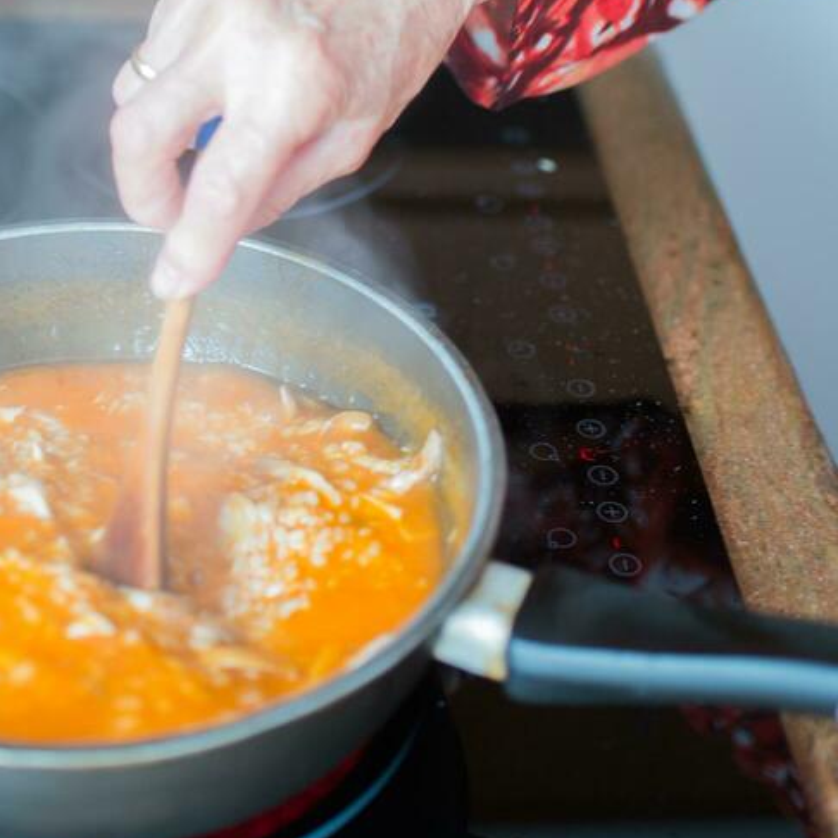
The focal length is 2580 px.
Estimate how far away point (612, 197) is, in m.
1.351
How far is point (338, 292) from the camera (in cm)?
111.7
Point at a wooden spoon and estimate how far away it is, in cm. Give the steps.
Pixel: (147, 469)
Edges: (126, 587), (178, 300)
Apparent size = √((178 − 126)² + (587 − 300)²) = 292 px
Real size ≈ 12.0 cm
Distance from the camera = focal length × real size ÷ apparent size = 2580 × 12.0 ÷ 292 = 106.0 cm
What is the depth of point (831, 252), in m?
1.521
